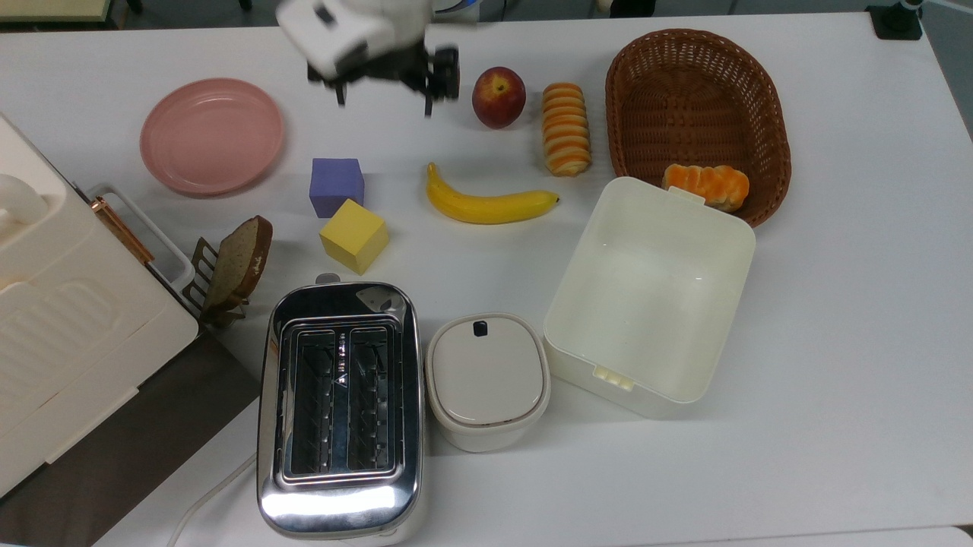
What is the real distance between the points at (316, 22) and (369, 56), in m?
0.074
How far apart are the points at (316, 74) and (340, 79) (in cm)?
2.3
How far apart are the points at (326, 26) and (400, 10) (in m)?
0.058
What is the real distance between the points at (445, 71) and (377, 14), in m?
0.135
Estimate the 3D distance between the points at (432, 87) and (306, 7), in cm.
18.6
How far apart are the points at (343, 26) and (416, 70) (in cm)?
13.6
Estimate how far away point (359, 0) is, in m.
0.511
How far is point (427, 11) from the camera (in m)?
0.549
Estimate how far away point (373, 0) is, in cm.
50.7
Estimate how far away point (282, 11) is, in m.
0.526
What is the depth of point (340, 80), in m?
0.675
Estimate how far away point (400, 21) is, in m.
0.536
